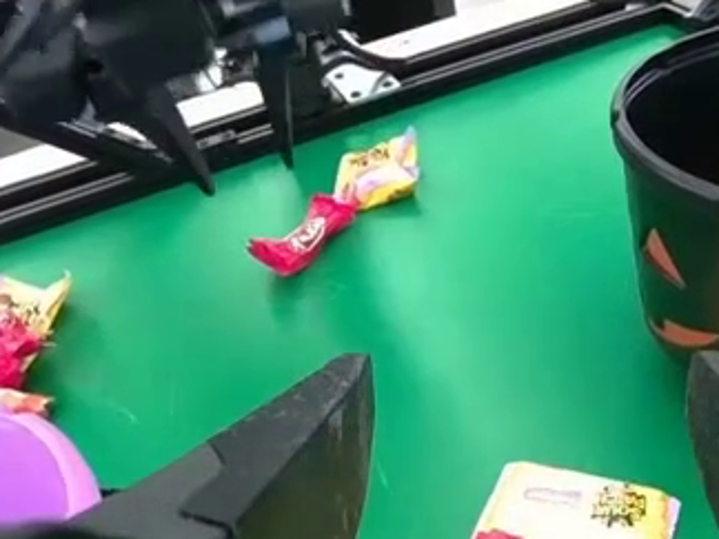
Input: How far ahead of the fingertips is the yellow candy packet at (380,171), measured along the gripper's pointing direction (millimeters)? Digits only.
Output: 428
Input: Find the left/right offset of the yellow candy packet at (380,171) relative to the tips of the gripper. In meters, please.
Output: left 0.073
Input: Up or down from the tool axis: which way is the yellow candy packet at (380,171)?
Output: down
